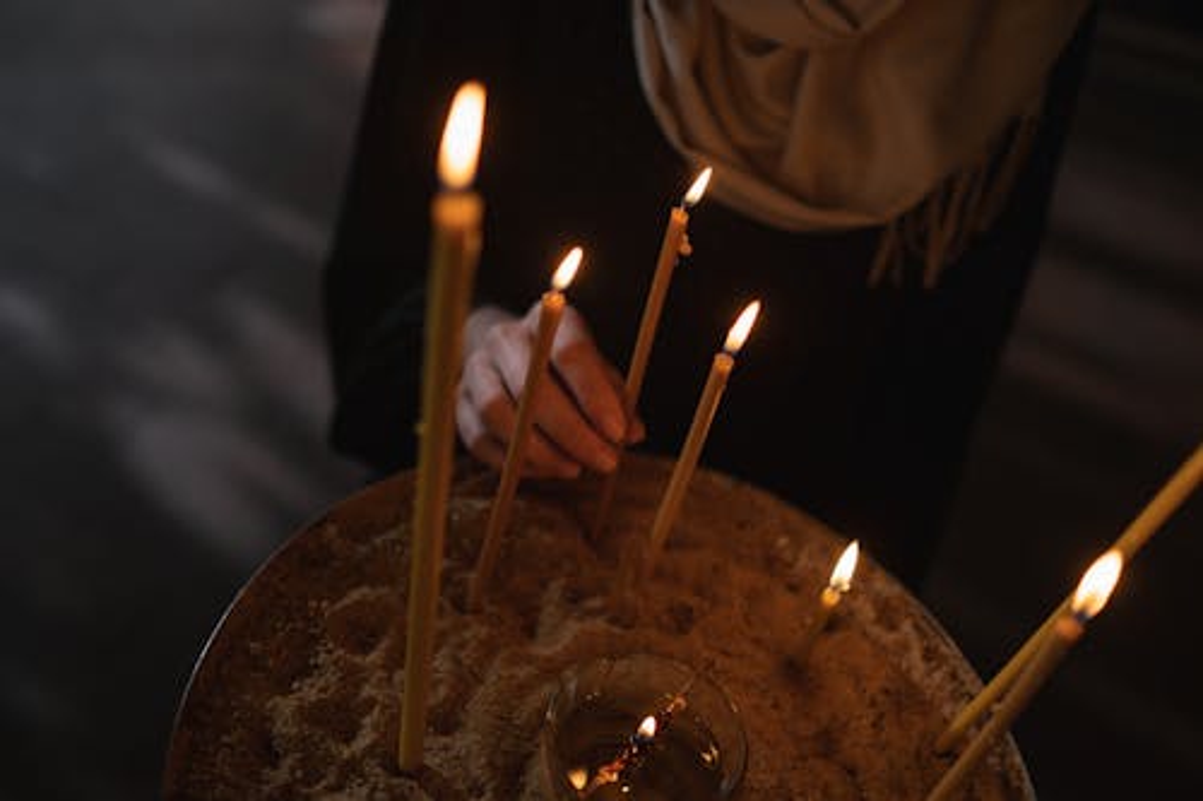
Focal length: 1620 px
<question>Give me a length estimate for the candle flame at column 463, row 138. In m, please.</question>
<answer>0.028</answer>
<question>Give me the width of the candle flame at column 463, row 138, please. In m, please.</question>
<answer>0.010</answer>
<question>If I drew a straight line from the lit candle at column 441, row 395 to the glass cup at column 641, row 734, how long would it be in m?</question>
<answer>0.189</answer>
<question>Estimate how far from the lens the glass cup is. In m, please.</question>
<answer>0.563</answer>
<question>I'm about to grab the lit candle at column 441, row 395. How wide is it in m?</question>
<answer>0.008</answer>
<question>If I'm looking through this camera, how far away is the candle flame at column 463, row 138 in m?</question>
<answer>0.421</answer>
